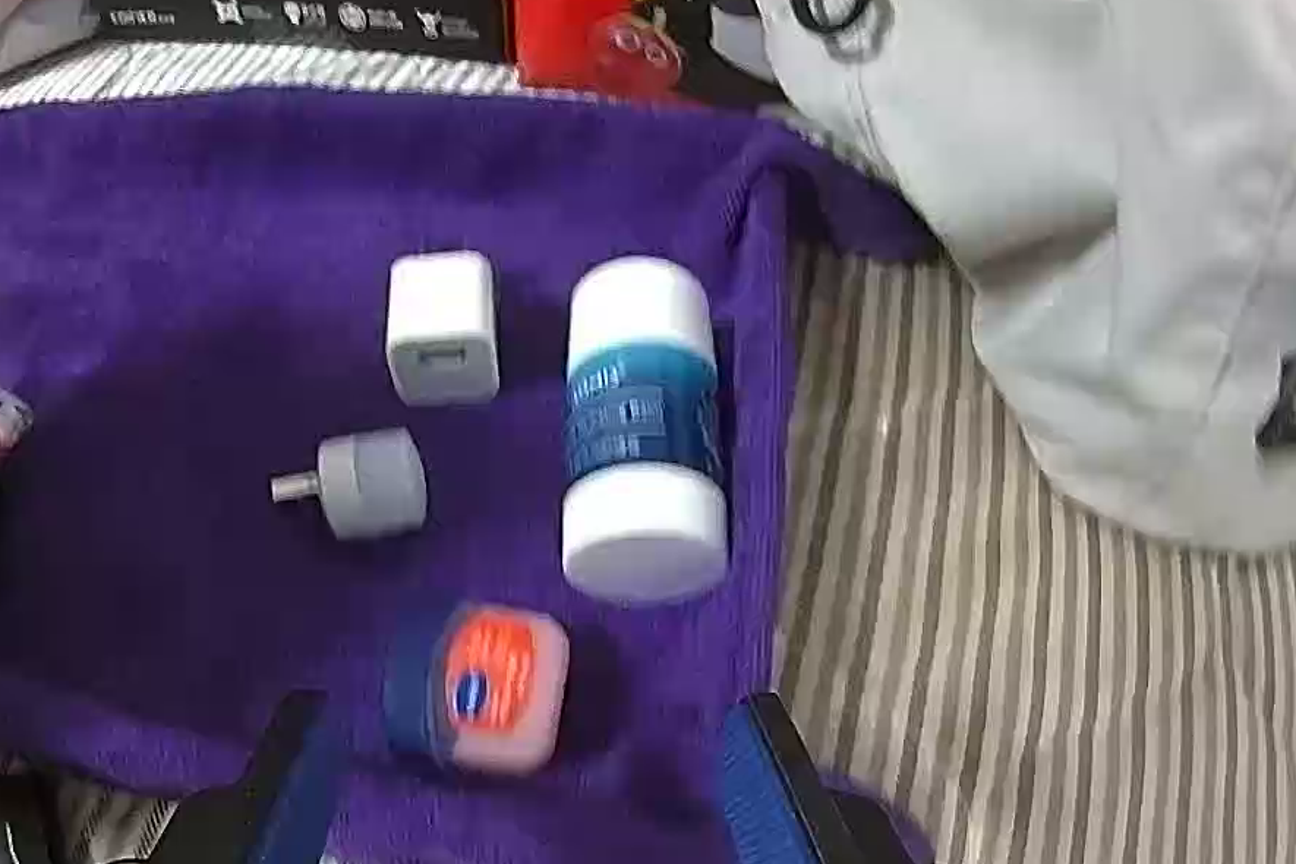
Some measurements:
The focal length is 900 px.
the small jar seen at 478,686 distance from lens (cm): 17.6
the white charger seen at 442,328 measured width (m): 0.028
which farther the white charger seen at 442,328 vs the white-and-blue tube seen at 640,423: white charger
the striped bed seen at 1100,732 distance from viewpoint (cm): 18.3
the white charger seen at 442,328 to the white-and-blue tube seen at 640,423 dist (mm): 59
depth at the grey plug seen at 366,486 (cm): 20.0
